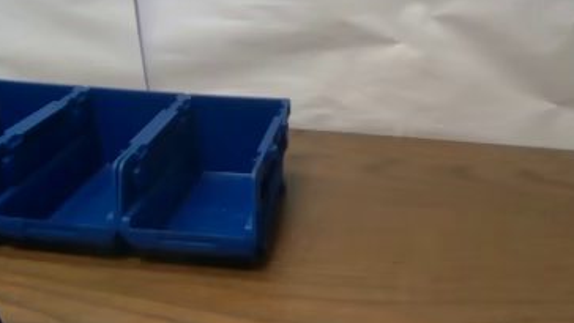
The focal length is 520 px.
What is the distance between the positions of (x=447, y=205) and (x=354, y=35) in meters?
0.209

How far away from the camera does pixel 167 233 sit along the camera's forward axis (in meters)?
0.370

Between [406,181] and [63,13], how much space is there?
0.416 meters

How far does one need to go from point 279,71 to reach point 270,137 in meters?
0.199

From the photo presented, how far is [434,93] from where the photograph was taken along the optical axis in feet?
1.858

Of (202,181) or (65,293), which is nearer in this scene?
(65,293)

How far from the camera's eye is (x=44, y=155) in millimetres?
441

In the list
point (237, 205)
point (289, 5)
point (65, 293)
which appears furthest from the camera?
point (289, 5)

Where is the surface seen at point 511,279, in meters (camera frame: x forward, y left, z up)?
(0.368, -0.169, -0.089)

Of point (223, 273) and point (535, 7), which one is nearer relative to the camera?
point (223, 273)

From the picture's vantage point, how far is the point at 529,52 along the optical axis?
0.530 m

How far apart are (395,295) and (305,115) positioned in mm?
293

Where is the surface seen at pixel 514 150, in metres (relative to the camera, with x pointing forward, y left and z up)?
(0.569, -0.261, 0.013)

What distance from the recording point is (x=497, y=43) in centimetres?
53.1

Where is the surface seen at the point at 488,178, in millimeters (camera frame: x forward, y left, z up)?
(511, -206, -18)

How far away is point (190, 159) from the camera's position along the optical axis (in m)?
0.477

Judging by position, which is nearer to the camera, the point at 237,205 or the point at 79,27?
the point at 237,205

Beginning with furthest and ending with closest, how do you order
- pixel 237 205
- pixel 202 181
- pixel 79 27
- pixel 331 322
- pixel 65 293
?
pixel 79 27 > pixel 202 181 > pixel 237 205 > pixel 65 293 > pixel 331 322

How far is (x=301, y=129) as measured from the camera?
2.014 ft

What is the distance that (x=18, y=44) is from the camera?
0.635 m

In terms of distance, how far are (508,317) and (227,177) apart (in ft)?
0.941

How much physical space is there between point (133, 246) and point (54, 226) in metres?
0.057

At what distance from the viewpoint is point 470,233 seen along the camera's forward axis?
0.422 meters
